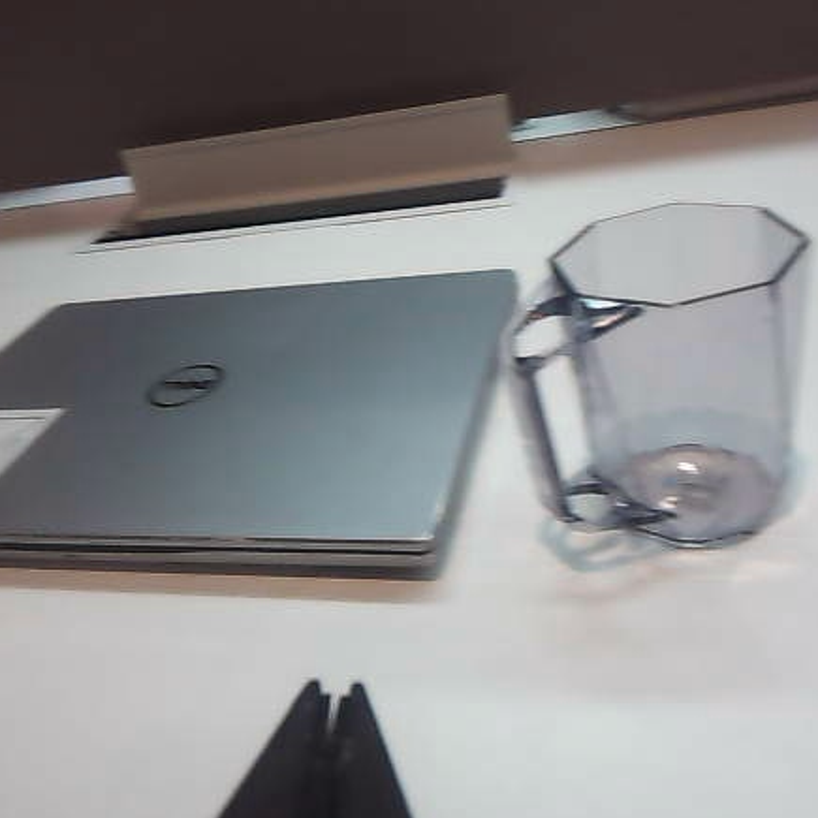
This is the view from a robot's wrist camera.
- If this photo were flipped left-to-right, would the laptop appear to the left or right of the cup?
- Right.
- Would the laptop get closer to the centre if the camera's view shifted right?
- No.
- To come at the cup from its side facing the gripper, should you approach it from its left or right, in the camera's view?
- Left.
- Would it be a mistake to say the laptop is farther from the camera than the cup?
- No.
